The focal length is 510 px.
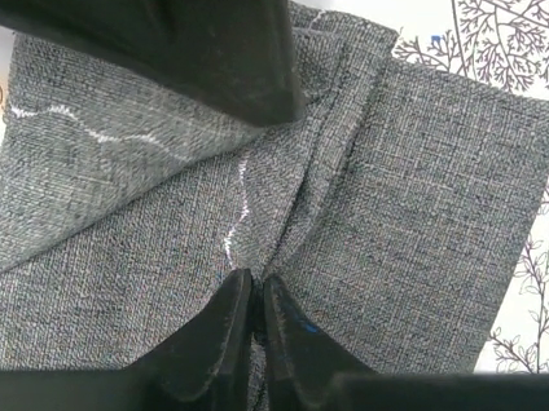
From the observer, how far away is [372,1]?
0.15 m

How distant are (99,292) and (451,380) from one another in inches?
5.22

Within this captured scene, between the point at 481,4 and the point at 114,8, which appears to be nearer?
the point at 114,8

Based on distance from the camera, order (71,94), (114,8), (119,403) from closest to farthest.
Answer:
(119,403), (114,8), (71,94)

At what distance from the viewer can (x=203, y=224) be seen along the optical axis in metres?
0.15

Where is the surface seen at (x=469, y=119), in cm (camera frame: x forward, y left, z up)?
(14.7, -5.6, 2.5)

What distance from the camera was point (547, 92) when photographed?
149 mm

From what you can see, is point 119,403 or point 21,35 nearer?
point 119,403

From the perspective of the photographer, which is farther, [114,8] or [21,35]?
[21,35]

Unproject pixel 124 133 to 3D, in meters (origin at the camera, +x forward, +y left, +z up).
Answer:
(0.136, 0.040, 0.019)

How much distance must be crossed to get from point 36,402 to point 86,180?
0.12 m

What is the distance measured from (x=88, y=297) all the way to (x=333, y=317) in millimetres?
73

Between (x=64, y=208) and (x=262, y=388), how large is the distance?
7.9cm

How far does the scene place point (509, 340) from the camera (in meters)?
0.16

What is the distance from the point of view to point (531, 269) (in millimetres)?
154

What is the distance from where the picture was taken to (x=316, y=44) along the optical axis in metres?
0.14

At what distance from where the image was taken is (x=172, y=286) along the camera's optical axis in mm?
150

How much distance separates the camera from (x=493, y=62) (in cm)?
14.8

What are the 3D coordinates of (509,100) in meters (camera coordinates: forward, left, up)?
(0.147, -0.067, 0.030)

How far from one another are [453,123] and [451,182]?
17mm

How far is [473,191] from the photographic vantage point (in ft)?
0.48

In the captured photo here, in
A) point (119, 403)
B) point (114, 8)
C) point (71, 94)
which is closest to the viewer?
point (119, 403)
